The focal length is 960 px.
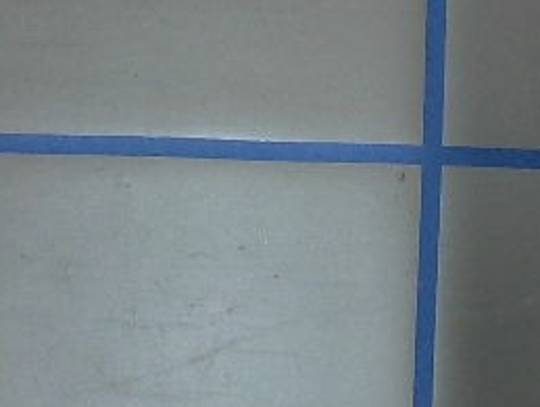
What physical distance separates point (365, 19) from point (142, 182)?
14.0 cm

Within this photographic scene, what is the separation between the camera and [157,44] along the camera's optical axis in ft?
1.615

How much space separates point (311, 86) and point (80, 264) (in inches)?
5.87

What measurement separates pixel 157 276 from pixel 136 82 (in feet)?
0.325

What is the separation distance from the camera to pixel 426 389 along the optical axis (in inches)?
19.57

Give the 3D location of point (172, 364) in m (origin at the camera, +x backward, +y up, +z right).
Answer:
(-0.515, -0.082, -0.049)

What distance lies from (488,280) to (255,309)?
0.395 ft

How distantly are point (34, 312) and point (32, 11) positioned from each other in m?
0.153

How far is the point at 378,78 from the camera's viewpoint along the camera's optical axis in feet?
1.568

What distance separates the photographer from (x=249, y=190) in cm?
49.6

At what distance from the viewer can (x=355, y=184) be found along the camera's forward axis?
487mm

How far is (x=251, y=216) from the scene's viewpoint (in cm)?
49.8

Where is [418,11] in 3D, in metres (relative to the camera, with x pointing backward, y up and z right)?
(-0.470, 0.095, 0.073)

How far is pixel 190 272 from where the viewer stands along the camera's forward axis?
507 mm

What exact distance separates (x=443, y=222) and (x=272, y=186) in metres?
0.088

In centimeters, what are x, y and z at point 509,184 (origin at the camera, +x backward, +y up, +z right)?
(-47.6, 0.9, 12.0)

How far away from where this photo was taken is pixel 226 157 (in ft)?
1.625

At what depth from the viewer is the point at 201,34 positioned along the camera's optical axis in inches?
19.22
